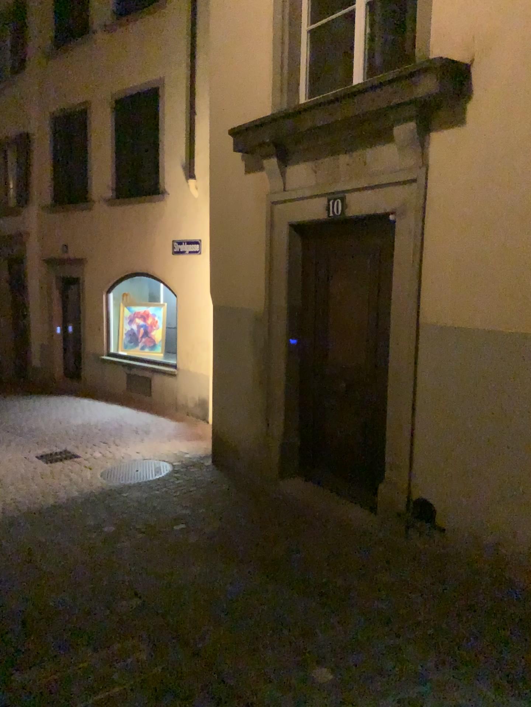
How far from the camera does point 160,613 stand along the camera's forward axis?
10.4 feet

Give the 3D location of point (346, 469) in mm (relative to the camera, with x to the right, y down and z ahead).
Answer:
(681, 1039, 4957)

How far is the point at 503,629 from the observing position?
116 inches

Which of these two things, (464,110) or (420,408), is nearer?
(464,110)

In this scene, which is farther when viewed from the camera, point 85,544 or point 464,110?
point 85,544

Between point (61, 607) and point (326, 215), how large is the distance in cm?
330

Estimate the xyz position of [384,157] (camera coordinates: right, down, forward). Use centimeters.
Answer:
(85, -133, 417)

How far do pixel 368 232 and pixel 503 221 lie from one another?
50.1 inches

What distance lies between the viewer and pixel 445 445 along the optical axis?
386 centimetres

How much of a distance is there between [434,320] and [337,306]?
110 centimetres

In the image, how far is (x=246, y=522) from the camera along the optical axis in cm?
450

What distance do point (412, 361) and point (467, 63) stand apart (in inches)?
74.6

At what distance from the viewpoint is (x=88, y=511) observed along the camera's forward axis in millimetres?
4707

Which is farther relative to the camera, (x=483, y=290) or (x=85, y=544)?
(x=85, y=544)

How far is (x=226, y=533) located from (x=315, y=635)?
57.5 inches

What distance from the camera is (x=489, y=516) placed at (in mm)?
3621

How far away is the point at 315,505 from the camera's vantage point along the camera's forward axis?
15.8 ft

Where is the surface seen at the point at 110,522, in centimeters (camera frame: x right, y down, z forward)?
(-117, 134, 450)

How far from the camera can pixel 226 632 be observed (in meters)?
2.95

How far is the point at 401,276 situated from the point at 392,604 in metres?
2.12

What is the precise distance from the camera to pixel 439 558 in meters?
3.79
